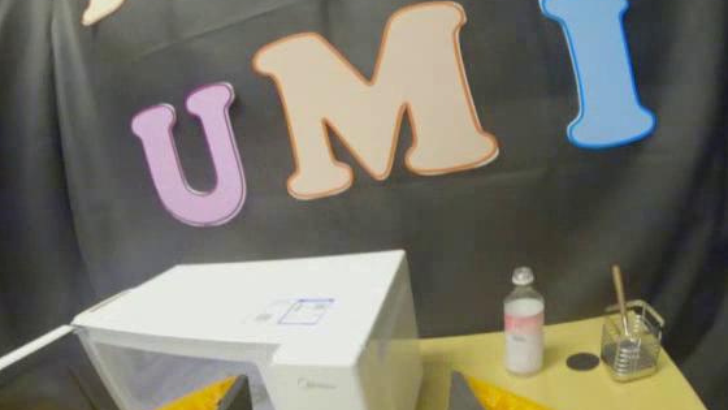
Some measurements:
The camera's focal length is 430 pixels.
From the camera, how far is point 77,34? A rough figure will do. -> Approx. 32in.
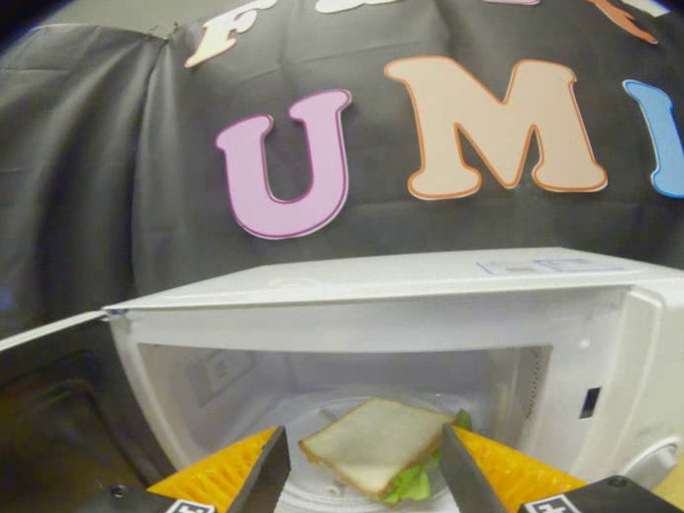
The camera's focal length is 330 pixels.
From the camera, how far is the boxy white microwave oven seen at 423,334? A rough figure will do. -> Approx. 5in.
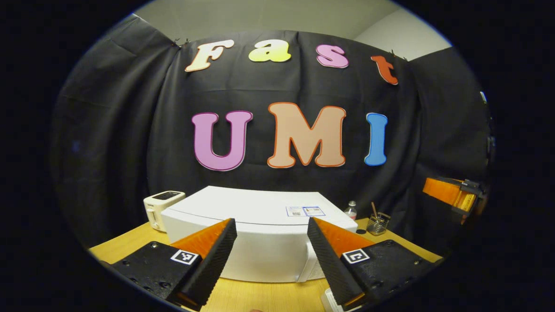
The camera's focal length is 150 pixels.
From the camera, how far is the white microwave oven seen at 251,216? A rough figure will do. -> Approx. 11in.
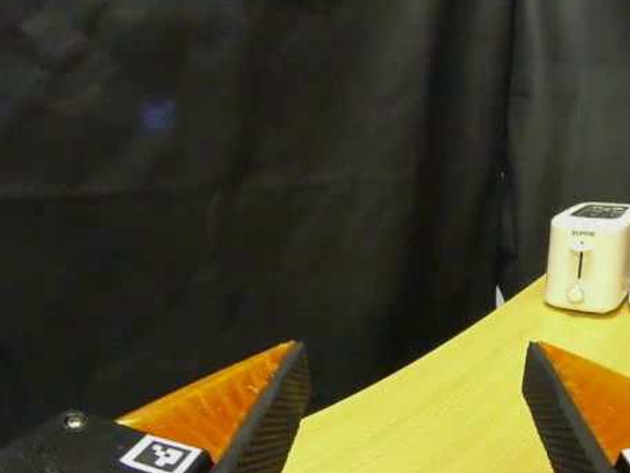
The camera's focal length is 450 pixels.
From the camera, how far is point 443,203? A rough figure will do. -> Approx. 27in.
